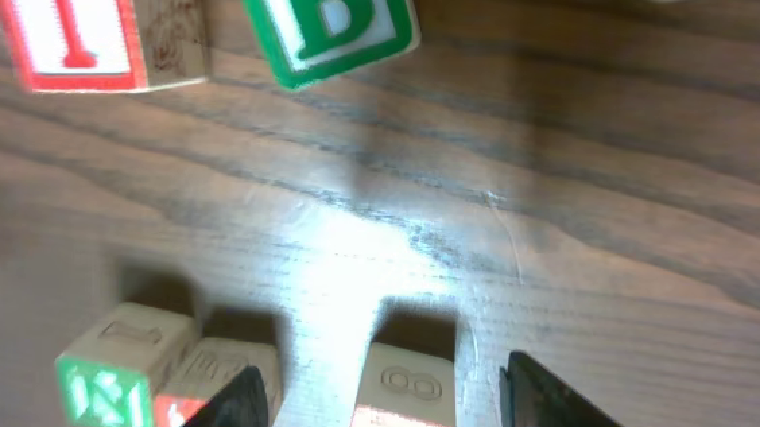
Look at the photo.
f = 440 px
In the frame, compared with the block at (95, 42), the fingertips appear lower.
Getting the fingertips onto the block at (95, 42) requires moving 59 mm to the left, 70 mm up and 29 mm forward.
